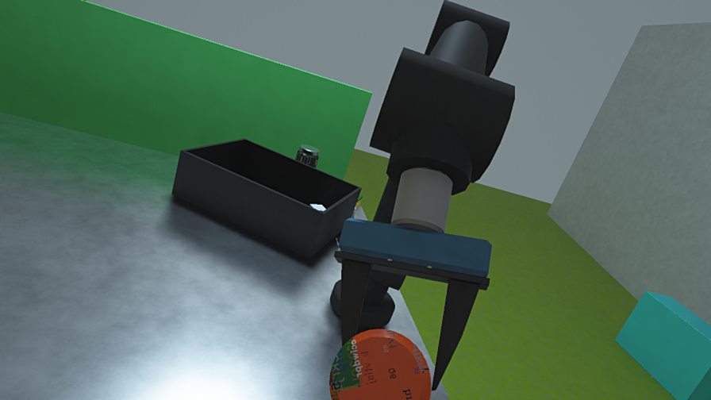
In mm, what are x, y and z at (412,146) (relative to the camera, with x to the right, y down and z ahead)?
(50, -48, 408)

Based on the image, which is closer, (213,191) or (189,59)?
(213,191)

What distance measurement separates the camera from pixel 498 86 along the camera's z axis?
0.422 meters

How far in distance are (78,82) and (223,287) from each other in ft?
3.902

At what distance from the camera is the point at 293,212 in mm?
1079

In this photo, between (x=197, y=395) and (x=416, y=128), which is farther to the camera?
(x=197, y=395)

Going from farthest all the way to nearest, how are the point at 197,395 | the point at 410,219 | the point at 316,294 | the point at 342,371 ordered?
the point at 316,294
the point at 197,395
the point at 410,219
the point at 342,371

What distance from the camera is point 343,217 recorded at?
126.1 centimetres

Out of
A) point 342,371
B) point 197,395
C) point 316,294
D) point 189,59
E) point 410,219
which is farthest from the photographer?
point 189,59

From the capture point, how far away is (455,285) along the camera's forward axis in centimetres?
38.3

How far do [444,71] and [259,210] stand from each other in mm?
769

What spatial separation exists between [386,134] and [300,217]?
2.213 feet

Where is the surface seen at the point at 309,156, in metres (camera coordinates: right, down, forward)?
(-0.145, -0.135, 1.432)

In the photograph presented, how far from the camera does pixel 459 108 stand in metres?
0.408

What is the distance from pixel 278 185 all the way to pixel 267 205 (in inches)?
12.46

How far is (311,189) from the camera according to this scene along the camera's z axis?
4.512 feet

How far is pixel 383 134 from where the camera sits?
0.430 meters

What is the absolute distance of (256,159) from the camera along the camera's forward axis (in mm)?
1409

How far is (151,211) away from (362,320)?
550 millimetres

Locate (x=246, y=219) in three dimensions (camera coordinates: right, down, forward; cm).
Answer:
(-26.7, 4.7, 112.3)

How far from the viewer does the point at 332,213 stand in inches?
44.22

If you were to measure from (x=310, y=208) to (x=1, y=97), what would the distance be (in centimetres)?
129.9

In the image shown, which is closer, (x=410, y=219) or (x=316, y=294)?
(x=410, y=219)
